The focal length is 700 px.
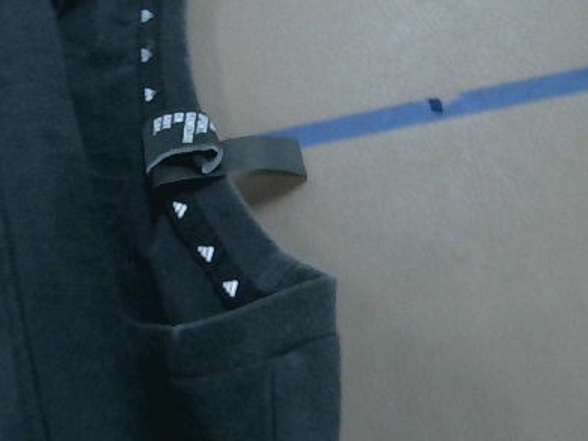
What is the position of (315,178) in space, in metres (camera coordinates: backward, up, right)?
(-0.242, 0.015, 0.007)

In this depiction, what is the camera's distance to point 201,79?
0.27 m

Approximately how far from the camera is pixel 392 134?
0.25 meters

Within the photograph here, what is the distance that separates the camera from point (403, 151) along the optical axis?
24.8cm

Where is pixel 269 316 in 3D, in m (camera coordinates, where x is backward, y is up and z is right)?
(-0.186, -0.026, -0.007)

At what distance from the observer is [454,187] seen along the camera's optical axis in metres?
0.24

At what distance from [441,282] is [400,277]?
0.042 feet

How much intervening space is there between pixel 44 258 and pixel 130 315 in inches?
1.27

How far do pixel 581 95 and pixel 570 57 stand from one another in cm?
1.7

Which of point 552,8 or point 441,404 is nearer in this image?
point 441,404

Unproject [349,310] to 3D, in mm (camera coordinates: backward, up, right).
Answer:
(-219, -28, 17)

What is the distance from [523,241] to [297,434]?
0.10 metres

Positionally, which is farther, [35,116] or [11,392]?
[35,116]

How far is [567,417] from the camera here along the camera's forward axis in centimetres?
20.6

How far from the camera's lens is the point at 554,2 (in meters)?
0.28

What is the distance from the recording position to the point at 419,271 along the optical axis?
22.6 cm

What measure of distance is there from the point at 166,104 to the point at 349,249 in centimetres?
8.0

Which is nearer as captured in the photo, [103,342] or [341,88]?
[103,342]

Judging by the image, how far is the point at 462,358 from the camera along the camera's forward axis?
0.21 m

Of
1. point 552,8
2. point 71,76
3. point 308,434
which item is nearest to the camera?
point 308,434

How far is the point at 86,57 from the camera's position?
0.26 metres

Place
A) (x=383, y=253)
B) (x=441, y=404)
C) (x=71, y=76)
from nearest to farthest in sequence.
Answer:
(x=441, y=404) < (x=383, y=253) < (x=71, y=76)

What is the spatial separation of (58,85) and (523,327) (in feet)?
0.55
